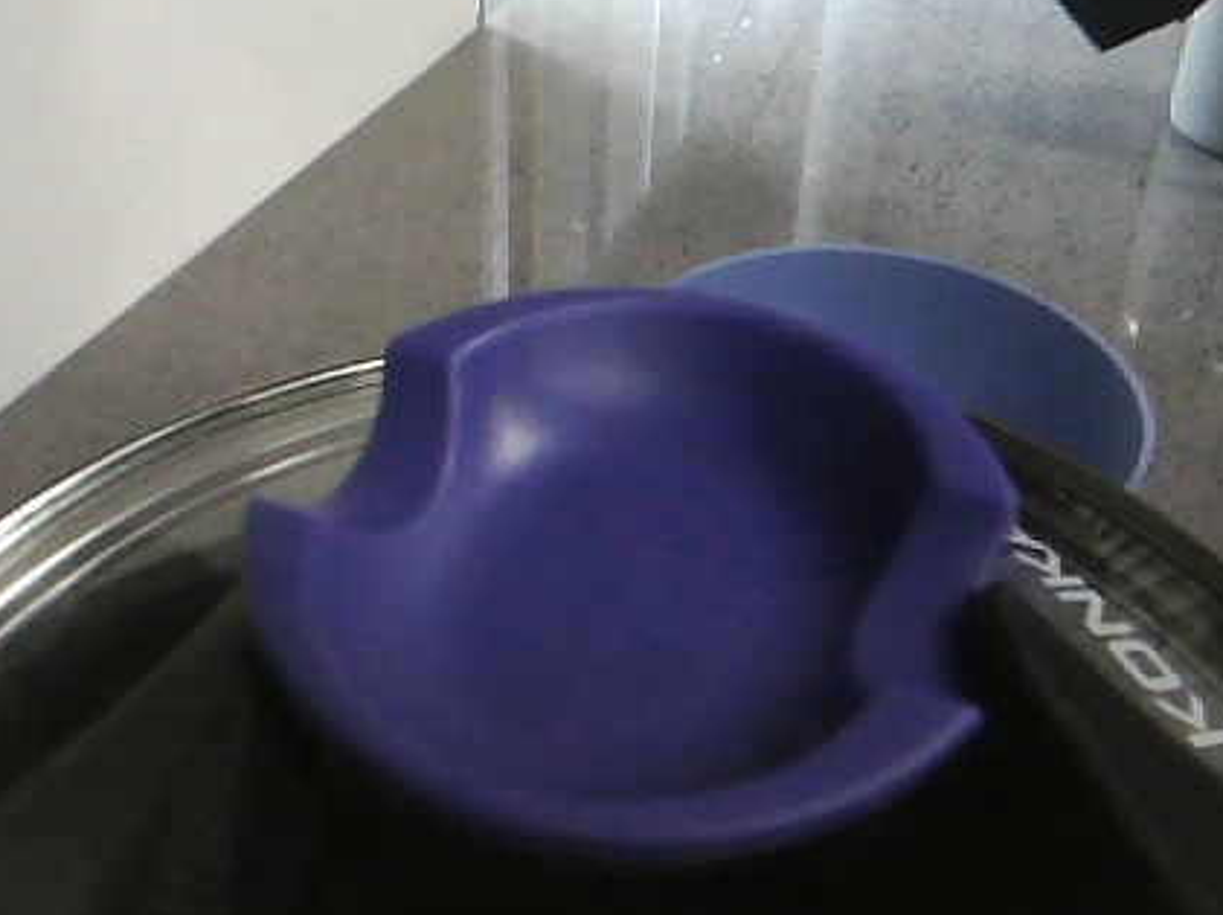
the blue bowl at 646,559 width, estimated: 6 centimetres.
